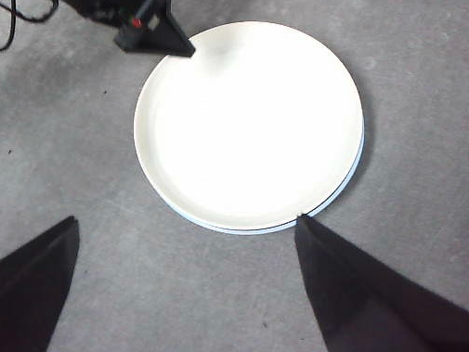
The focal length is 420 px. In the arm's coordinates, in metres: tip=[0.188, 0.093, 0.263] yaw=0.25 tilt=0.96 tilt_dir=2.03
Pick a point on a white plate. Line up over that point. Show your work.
White plate: pixel (248, 125)
Going straight down, the gripper lands at: (274, 329)
Gap right in the image: about -0.006 m
Gap up in the image: about 0.176 m
Image right, in the arm's axes = (cos(yaw), sin(yaw)) = (cos(0.25), sin(0.25)) = (0.969, 0.247)
Image up, in the arm's axes = (-sin(yaw), cos(yaw)) = (-0.247, 0.969)
Move = gap right * image right + gap up * image up = -0.006 * (0.969, 0.247) + 0.176 * (-0.247, 0.969) = (-0.049, 0.169) m
Goal = tip + move = (0.188, 0.093) + (-0.049, 0.169) = (0.139, 0.262) m
Distance to move = sqrt((-0.049)^2 + 0.169^2) = 0.176 m
Lined up before moving (within 0.02 m)? 0.176 >= 0.02, so no
